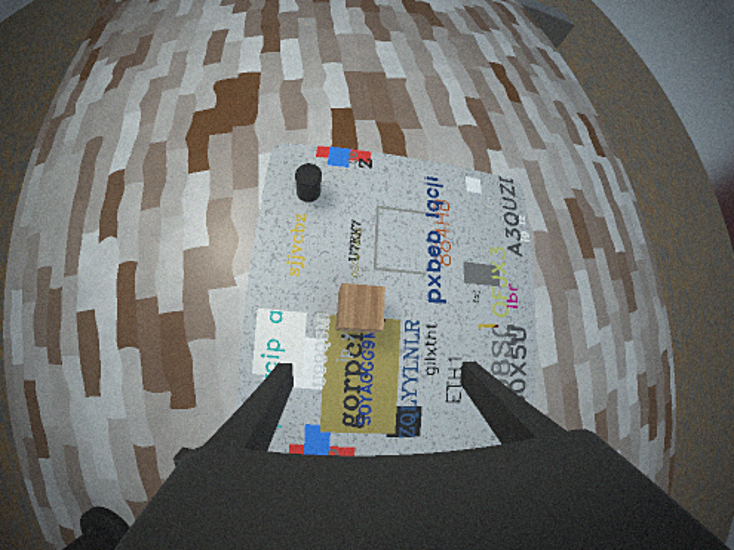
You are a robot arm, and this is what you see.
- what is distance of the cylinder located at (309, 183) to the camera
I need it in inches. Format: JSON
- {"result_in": 13.4}
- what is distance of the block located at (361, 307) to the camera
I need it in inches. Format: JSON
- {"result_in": 12.5}
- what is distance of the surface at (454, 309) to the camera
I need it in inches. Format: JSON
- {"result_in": 14.9}
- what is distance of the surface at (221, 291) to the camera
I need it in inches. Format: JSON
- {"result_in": 13.4}
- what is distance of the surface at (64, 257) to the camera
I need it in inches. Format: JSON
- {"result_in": 12.1}
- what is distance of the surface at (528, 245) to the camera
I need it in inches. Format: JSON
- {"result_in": 16.6}
